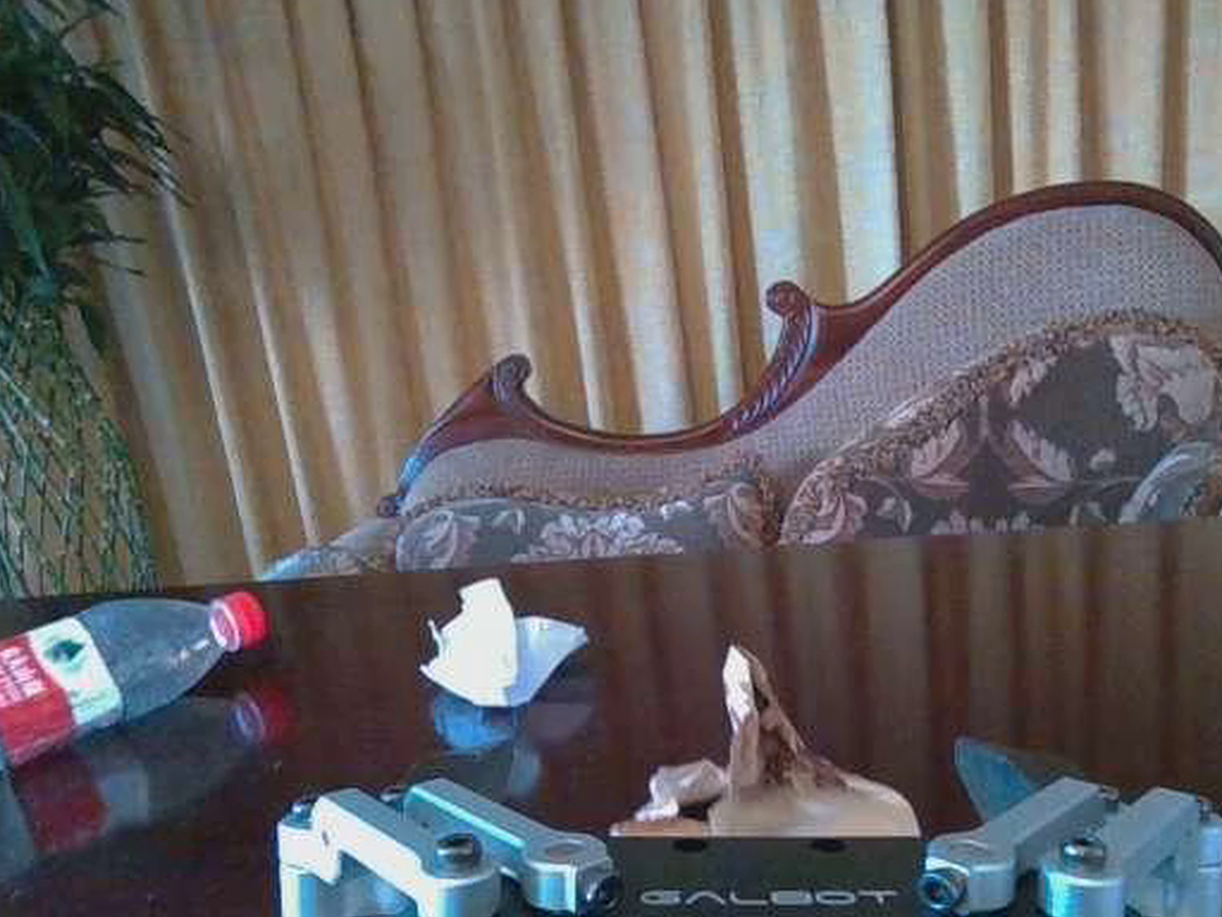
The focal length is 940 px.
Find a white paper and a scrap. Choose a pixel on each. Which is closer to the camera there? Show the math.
White paper: at (495, 645), depth ≈ 45.7 cm
Scrap: at (762, 772), depth ≈ 35.3 cm
Comparison: 35.3 < 45.7
Answer: scrap
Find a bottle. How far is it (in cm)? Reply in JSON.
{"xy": [84, 674], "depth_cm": 46.7}
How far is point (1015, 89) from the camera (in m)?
2.121
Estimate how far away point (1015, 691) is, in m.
0.413
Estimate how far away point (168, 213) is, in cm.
247.4
